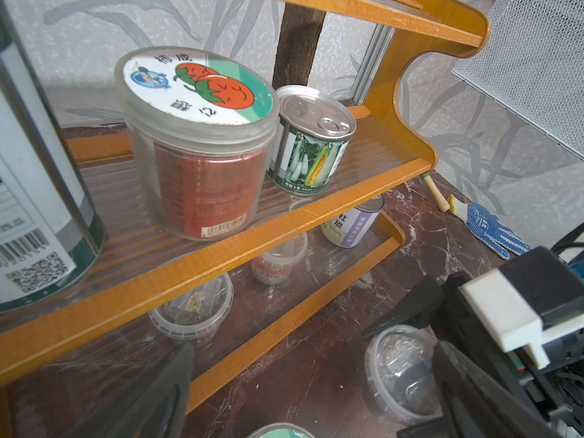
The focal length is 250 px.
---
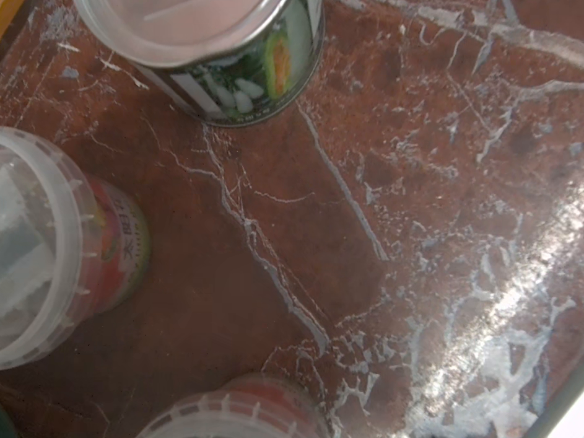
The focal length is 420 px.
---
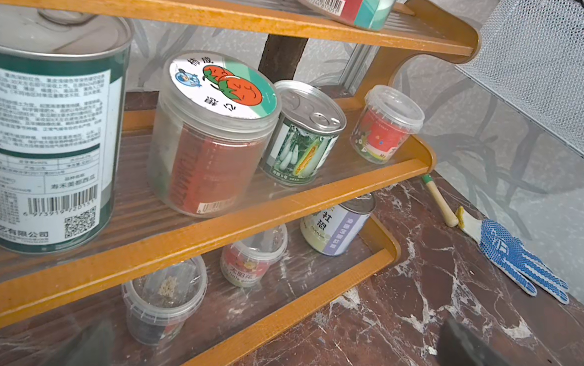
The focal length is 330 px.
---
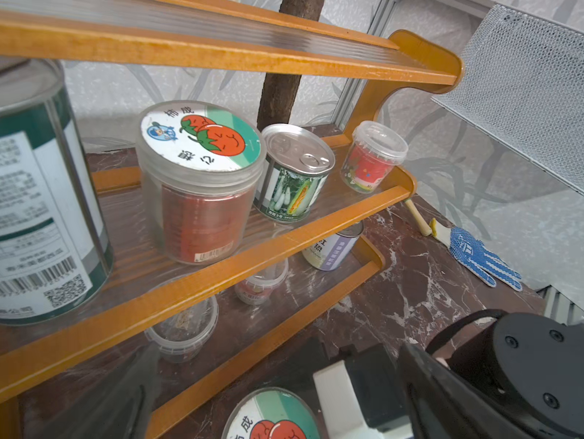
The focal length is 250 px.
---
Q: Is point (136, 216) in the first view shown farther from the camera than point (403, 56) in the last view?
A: no
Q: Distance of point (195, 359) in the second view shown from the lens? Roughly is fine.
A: around 17 centimetres
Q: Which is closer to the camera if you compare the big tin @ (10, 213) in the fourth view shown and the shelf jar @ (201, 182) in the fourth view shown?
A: the big tin
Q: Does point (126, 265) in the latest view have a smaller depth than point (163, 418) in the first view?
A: no
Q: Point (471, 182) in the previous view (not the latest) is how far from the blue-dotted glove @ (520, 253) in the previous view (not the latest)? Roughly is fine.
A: around 19 centimetres
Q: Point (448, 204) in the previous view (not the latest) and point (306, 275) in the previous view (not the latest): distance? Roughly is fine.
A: around 42 centimetres
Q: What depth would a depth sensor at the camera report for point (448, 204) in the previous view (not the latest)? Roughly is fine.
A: around 73 centimetres
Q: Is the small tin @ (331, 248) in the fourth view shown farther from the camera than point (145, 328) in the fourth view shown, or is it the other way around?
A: the small tin @ (331, 248) in the fourth view shown
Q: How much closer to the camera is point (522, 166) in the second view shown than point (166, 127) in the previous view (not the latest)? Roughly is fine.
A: 5 centimetres
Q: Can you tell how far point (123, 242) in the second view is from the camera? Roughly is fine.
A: around 15 centimetres
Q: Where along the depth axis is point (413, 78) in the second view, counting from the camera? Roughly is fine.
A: around 17 centimetres
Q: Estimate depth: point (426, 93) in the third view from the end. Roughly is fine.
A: around 17 centimetres
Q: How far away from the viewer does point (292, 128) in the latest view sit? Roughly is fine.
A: around 26 centimetres
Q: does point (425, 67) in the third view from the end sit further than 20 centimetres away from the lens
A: no
